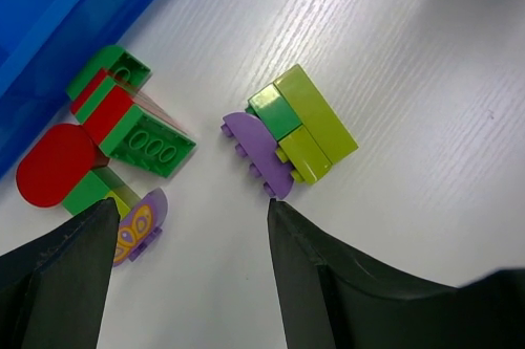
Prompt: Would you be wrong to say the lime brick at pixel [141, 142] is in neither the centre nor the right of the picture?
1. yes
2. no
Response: 2.

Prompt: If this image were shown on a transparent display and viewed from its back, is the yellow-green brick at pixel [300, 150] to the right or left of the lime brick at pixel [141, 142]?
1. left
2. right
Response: 1.

